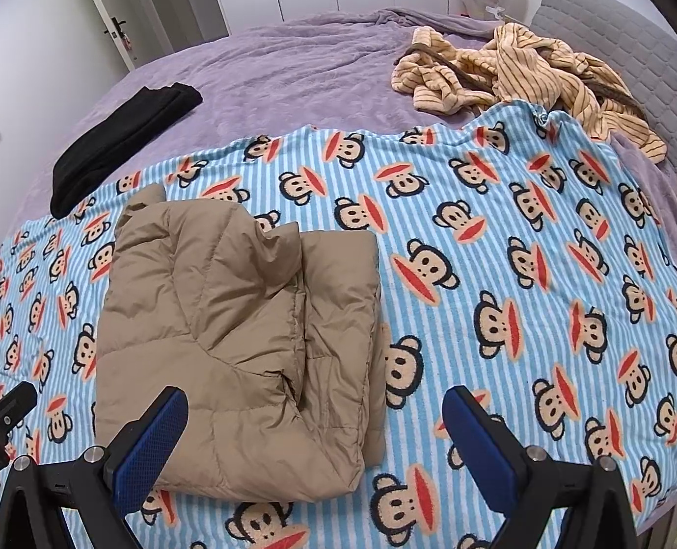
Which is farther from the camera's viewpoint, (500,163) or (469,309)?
(500,163)

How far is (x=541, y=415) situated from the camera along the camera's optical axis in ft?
0.86

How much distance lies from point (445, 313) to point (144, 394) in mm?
314

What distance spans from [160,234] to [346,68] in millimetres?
691

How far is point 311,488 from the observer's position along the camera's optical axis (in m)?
0.15

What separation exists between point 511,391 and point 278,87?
0.76m

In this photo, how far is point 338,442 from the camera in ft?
0.61

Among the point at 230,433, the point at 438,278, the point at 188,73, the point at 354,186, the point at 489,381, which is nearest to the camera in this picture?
the point at 230,433

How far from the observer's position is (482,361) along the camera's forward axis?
0.30 m

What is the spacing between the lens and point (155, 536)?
0.621 ft

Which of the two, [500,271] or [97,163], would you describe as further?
[97,163]

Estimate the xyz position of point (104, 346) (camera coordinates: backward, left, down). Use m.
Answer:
(-0.221, 0.225, 0.065)

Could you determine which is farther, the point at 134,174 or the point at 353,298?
the point at 134,174

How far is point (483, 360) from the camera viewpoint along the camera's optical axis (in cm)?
30.0

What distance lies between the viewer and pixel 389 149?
48.0 cm

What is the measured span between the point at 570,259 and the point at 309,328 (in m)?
0.39

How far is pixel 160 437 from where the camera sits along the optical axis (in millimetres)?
76

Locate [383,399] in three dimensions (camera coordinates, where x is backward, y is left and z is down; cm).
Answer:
(-24.9, -4.1, 11.0)

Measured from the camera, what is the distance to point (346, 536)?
206 mm

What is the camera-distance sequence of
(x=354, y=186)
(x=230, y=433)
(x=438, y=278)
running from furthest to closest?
(x=354, y=186)
(x=438, y=278)
(x=230, y=433)

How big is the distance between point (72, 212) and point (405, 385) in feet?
2.45

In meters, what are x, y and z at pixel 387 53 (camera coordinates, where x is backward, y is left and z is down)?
(-0.743, -0.163, -0.690)

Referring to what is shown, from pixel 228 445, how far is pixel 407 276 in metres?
0.27
